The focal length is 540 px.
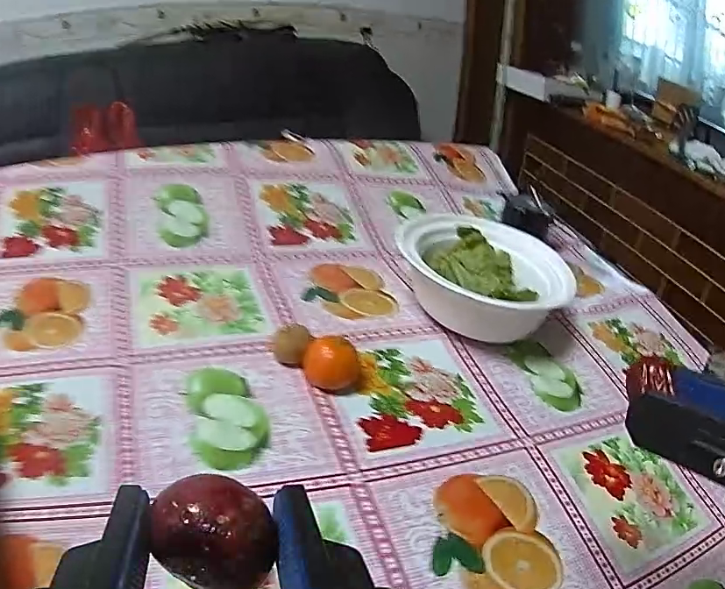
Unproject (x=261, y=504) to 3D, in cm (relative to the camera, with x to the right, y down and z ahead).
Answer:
(-2.0, 4.4, 10.6)

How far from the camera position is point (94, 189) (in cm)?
46.4

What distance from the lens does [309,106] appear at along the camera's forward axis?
1516 mm

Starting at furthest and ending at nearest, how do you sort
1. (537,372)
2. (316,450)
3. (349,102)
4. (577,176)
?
(349,102), (577,176), (537,372), (316,450)

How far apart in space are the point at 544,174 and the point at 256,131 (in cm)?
78.9

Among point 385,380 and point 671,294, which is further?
point 671,294

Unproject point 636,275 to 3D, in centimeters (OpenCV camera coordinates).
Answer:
(61.6, -5.8, 108.9)

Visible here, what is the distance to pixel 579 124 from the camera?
1195 mm

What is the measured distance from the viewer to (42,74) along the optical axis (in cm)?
120.9

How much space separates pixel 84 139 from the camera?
1.170 metres

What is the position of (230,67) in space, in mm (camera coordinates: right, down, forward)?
(-336, -649, 1408)

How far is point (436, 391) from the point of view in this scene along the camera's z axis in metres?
0.364

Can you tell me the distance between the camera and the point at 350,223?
54.2 cm

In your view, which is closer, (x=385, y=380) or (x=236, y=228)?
(x=385, y=380)

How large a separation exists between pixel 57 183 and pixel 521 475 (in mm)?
468

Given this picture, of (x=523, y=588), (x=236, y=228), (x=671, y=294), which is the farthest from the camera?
(x=671, y=294)

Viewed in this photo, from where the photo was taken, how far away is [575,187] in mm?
1257

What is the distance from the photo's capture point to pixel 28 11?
1.246 m

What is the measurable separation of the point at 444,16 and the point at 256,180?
1604mm

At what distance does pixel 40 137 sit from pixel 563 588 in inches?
57.79

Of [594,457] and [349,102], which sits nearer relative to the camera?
[594,457]

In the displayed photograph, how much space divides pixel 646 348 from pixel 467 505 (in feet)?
0.912

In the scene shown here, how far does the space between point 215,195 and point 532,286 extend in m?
0.306
